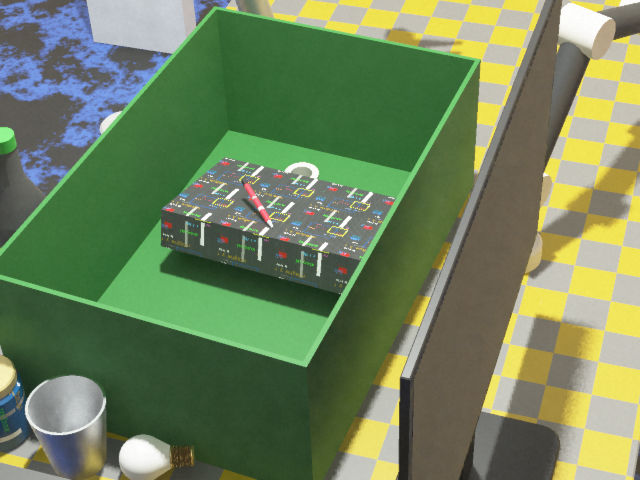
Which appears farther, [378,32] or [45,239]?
[378,32]

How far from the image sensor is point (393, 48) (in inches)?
69.39

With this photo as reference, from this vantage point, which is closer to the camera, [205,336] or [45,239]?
[205,336]

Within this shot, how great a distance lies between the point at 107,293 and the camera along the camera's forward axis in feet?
5.649

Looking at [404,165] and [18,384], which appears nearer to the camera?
[18,384]

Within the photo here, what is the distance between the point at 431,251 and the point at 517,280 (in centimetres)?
26.8

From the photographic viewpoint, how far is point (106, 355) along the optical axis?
4.739 ft

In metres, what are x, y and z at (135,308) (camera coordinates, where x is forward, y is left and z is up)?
(1.698, 0.245, -0.091)

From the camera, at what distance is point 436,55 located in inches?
68.57

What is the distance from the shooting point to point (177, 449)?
1474 millimetres

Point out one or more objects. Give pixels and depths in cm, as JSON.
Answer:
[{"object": "bulb", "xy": [152, 457], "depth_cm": 145.6}, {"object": "pen", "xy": [257, 202], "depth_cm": 168.5}]

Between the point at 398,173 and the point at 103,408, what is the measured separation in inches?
25.37

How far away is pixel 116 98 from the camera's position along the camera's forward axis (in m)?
3.162

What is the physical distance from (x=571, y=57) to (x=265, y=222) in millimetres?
444

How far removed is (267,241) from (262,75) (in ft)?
1.125

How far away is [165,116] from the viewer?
69.67 inches

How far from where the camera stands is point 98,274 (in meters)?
1.695

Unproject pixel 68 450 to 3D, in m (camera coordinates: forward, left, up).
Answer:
(1.442, 0.283, -0.237)
